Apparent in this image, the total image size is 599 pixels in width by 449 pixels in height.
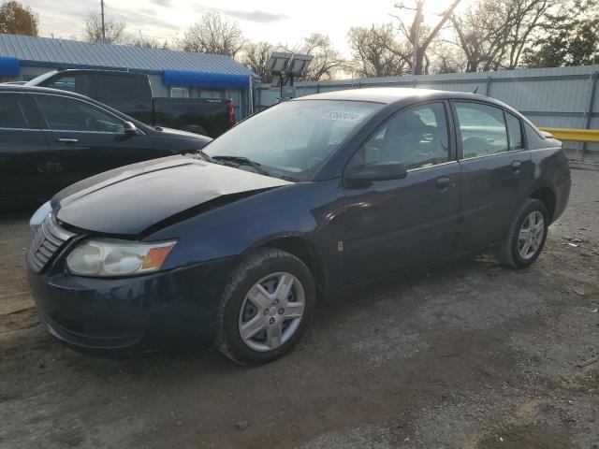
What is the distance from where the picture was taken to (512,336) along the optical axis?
3.36 metres

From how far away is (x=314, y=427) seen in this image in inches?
93.9

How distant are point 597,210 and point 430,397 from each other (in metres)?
5.89

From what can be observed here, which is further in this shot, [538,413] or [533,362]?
[533,362]

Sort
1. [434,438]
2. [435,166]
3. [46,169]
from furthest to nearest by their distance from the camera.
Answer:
[46,169]
[435,166]
[434,438]

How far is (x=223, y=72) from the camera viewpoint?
24516mm

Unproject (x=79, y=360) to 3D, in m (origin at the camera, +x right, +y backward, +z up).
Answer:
(-1.31, -2.91, -0.81)

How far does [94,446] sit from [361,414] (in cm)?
127

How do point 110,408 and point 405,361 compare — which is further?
point 405,361

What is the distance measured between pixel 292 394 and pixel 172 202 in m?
1.23

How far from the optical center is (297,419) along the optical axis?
2.44 metres

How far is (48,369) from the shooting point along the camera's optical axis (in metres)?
2.81

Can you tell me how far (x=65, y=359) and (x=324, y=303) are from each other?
1620mm

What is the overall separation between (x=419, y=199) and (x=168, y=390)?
209 cm

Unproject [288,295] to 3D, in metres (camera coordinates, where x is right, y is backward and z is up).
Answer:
(-0.06, -2.94, -0.43)

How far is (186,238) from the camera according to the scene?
251 cm

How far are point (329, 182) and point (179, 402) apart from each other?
1.54 meters

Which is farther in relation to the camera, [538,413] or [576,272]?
[576,272]

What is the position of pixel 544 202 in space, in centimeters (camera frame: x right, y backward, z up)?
(237, -473, 21)

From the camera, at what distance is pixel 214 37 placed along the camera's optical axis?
54906mm

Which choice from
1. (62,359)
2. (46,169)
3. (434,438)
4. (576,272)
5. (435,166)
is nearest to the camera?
(434,438)

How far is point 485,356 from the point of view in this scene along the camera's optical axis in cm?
308

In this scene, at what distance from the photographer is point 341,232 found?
310 cm
